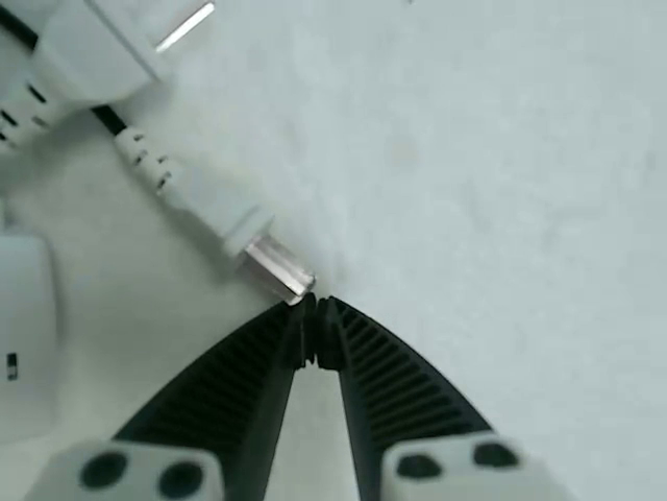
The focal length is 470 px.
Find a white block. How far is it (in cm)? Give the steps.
Position in the image: (21, 344)
Edge pixels: (29, 235), (29, 437)
Apparent size = 437 − 235 = 202 px
Real size ≈ 5.0 cm
Distance from the camera = focal length × real size / apparent size = 470 × 5.0 / 202 = 11.6 cm
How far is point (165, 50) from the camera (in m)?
0.108
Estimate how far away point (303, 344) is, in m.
0.117
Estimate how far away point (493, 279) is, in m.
0.128
